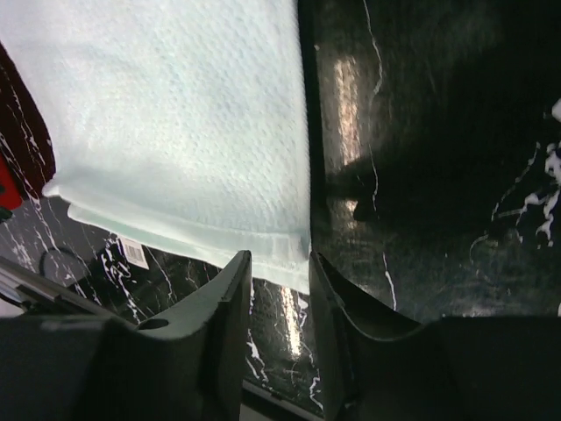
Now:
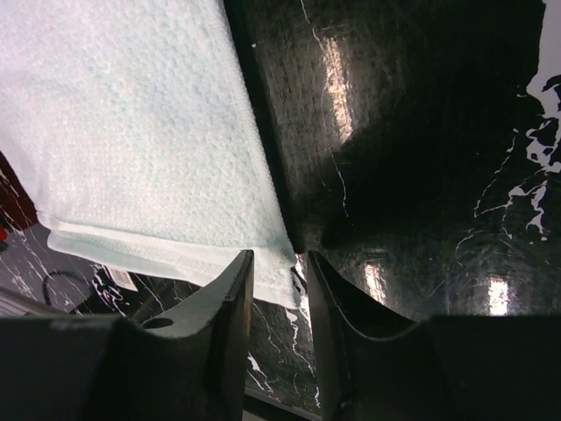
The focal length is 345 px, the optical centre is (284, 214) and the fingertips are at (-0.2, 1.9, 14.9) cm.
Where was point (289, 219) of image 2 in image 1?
[321, 207]
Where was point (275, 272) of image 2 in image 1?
[294, 258]
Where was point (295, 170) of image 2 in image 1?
[334, 163]
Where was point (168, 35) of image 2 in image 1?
[241, 29]
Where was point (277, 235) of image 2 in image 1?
[301, 223]
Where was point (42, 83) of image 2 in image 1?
[104, 58]
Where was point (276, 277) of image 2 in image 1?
[296, 263]
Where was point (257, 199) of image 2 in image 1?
[293, 186]
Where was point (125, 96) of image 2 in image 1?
[185, 79]
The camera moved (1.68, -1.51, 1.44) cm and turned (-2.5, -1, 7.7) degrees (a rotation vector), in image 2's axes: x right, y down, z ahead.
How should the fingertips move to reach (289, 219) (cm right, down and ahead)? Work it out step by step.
Same point in image 1: (321, 207)
Lens distortion: small
Corrected for the turn = (321, 207) rotated by (2.5, 1, -7.7) degrees = (325, 187)
Shift in x = 325 − 289 = 36 px
Pixels from centre = 325 − 284 = 41 px
Depth = (focal length × move right − pixels from centre × move ahead) ÷ shift = (345 × 1.68 − 41 × 1.44) ÷ 36 = (579.6 − 59.04) ÷ 36 = 520.56 ÷ 36 = 14.5 cm
Right of the camera = (x − centre x) × depth ÷ focal length = (289 − 284) × 14.5 ÷ 345 = 0.2 cm
Down from the camera = (y − centre y) × depth ÷ focal length = (219 − 214) × 14.5 ÷ 345 = 0.2 cm
From the fingertips = (right, down, depth) − fingertips = (0.2, 0.2, 14.5) − (-0.2, 1.9, 14.9) = (0.4, -1.7, -0.4) cm
Would closing now pinch that exact spot? maybe
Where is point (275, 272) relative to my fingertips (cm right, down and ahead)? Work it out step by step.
Same point in image 1: (294, 258)
Lens distortion: small
Corrected for the turn = (294, 258) rotated by (2.5, 1, -7.7) degrees = (305, 241)
Shift in y = 241 − 272 = -31 px
Pixels from centre = 241 − 214 = 27 px
Depth = (focal length × move down − pixels from centre × move ahead) ÷ shift = (345 × (-1.51) − 27 × 1.44) ÷ (-31) = (-520.95 − 38.88) ÷ (-31) = -559.83 ÷ (-31) = 18.1 cm
Right of the camera = (x − centre x) × depth ÷ focal length = (275 − 284) × 18.1 ÷ 345 = -0.5 cm
Down from the camera = (y − centre y) × depth ÷ focal length = (272 − 214) × 18.1 ÷ 345 = 3.0 cm
From the fingertips = (right, down, depth) − fingertips = (-0.5, 3.0, 18.1) − (-0.2, 1.9, 14.9) = (-0.3, 1.1, 3.2) cm
Would closing now pinch that exact spot? no
